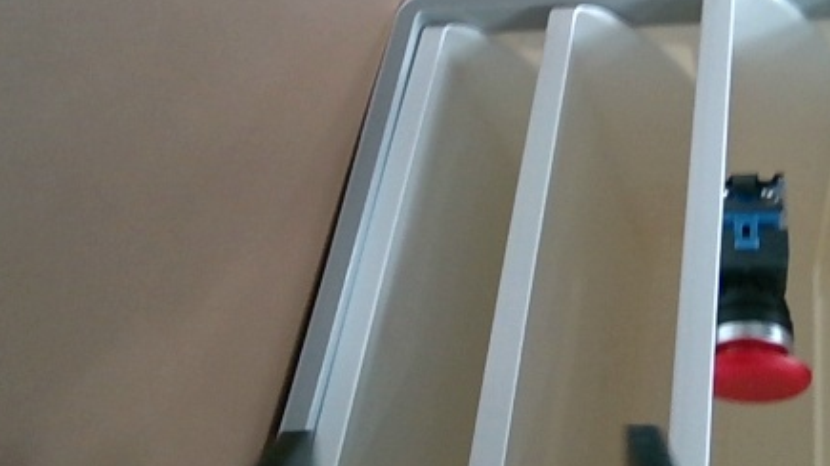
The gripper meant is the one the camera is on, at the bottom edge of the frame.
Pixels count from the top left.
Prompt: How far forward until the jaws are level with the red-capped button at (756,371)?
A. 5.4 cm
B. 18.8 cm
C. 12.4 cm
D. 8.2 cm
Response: D

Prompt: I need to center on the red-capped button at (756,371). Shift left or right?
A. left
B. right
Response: B

